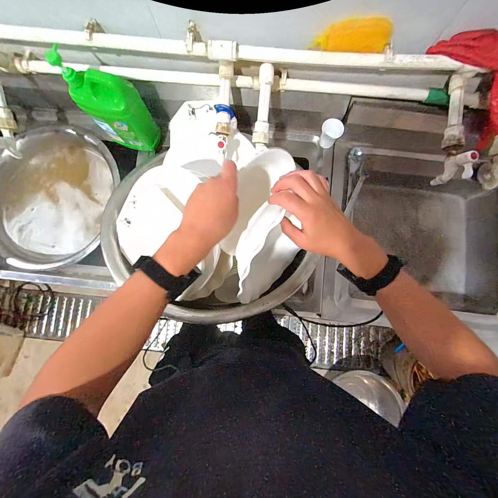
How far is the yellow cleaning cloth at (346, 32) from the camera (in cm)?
49.4
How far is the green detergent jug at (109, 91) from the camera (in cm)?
62.3
